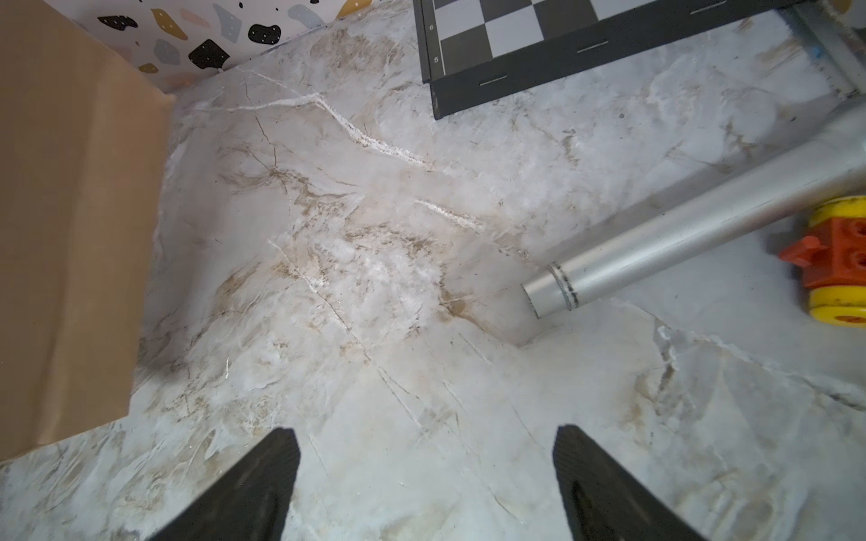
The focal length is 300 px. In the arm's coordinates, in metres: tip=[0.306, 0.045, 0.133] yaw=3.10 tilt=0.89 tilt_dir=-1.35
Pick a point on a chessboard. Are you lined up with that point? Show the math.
Chessboard: pixel (516, 41)
Where the gripper would land if lowered straight down: (482, 421)
Error right in the picture ≈ 0.049 m
Error up in the picture ≈ 0.261 m
Picture right, in the arm's axes = (cos(yaw), sin(yaw)) = (cos(3.10), sin(3.10)) = (-0.999, 0.042)
Picture up, in the arm's axes = (-sin(yaw), cos(yaw)) = (-0.042, -0.999)
Move = error right × picture right + error up × picture up = 0.049 × (-0.999, 0.042) + 0.261 × (-0.042, -0.999) = (-0.060, -0.259) m
Target = tip + move = (0.306, 0.045) + (-0.060, -0.259) = (0.246, -0.214) m
Length of the move = √((-0.060)² + (-0.259)²) = 0.266 m
Lined up (within 0.02 m)? 0.266 ≥ 0.02, so no
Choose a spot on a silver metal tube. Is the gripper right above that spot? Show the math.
Silver metal tube: pixel (679, 234)
Where the gripper would land if lowered straight down: (482, 421)
Error right in the picture ≈ 0.125 m
Error up in the picture ≈ 0.097 m
Picture right, in the arm's axes = (cos(yaw), sin(yaw)) = (cos(3.10), sin(3.10)) = (-0.999, 0.042)
Picture up, in the arm's axes = (-sin(yaw), cos(yaw)) = (-0.042, -0.999)
Move = error right × picture right + error up × picture up = 0.125 × (-0.999, 0.042) + 0.097 × (-0.042, -0.999) = (-0.129, -0.092) m
Target = tip + move = (0.306, 0.045) + (-0.129, -0.092) = (0.177, -0.047) m
Length of the move = √((-0.129)² + (-0.092)²) = 0.158 m
Lined up (within 0.02 m)? 0.158 ≥ 0.02, so no
